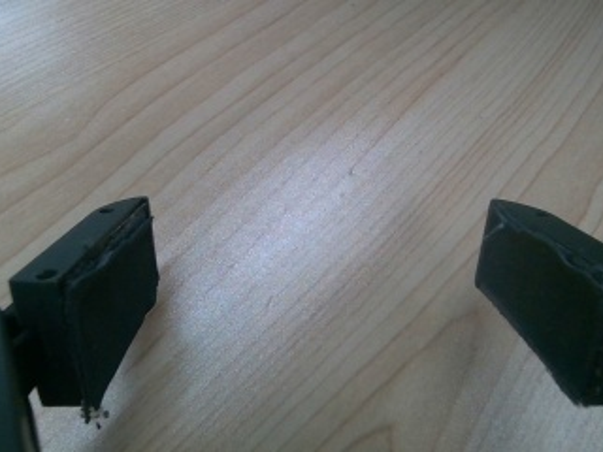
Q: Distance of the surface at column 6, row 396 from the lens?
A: That's 49 mm.
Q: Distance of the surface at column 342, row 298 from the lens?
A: That's 113 mm.
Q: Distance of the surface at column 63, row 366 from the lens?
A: That's 65 mm.
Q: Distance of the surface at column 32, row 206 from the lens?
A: That's 114 mm.
